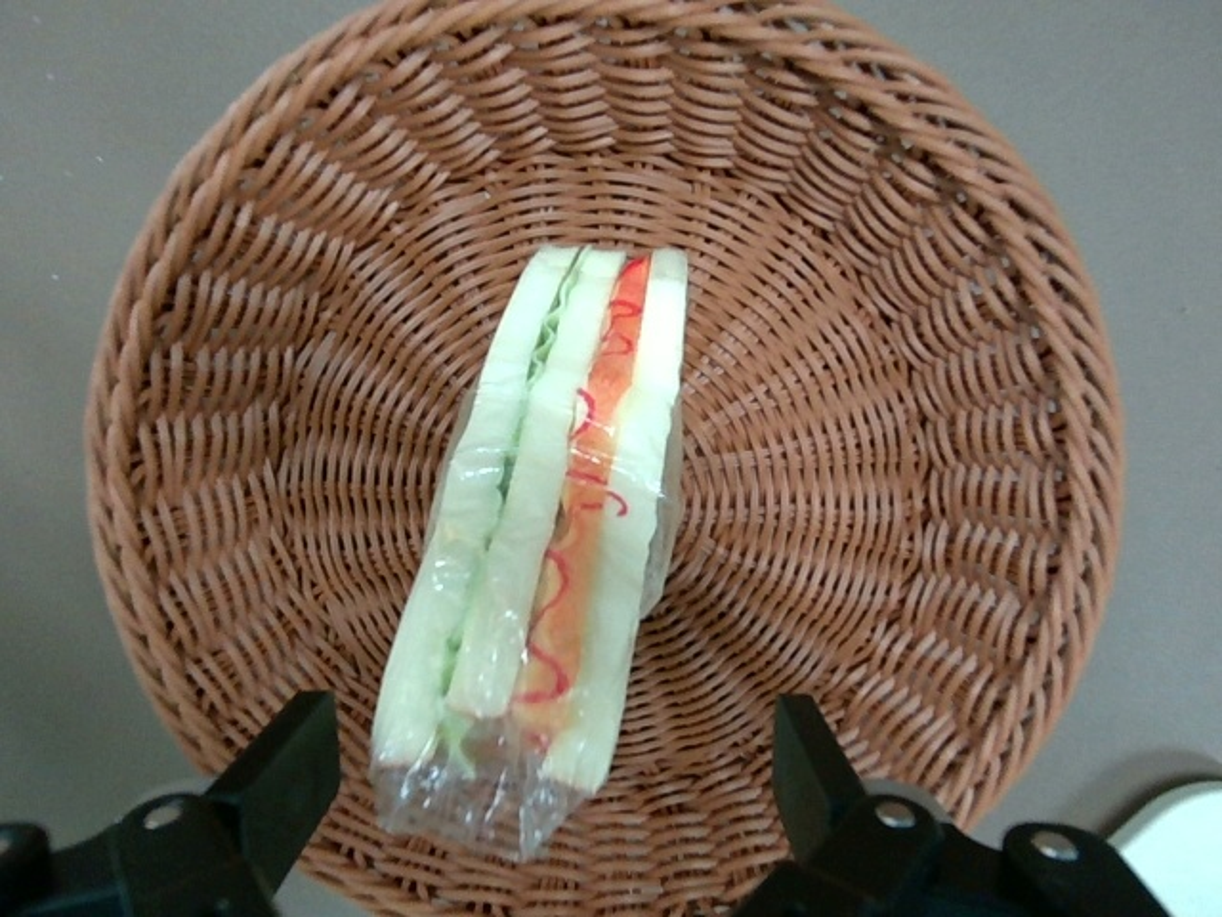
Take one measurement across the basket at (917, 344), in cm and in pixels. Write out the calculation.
Real size ~ 28.9 cm
Edges: (88, 458), (1121, 458)
Apparent size = 1121 - 88 = 1033 px
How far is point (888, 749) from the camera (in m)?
0.24
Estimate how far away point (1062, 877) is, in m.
0.09
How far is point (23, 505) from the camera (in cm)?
27.3
